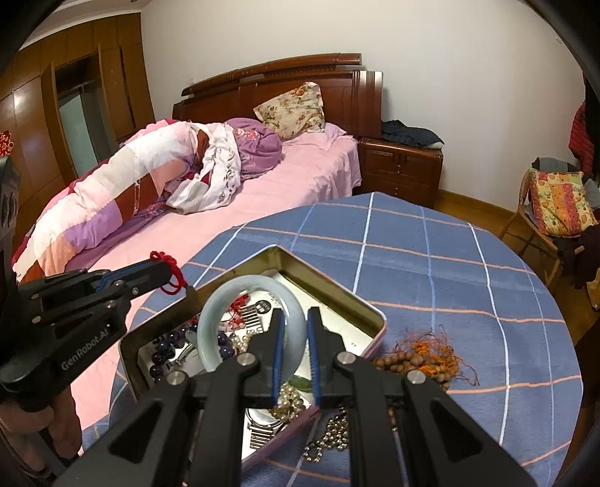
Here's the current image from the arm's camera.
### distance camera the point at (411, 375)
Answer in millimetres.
About 64 mm

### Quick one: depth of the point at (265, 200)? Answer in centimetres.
About 74.6 cm

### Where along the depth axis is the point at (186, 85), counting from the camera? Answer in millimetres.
About 1736 mm

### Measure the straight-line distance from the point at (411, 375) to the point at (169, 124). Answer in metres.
About 0.970 m

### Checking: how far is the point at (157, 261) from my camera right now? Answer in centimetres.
About 14.5 cm

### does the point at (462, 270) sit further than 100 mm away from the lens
Yes

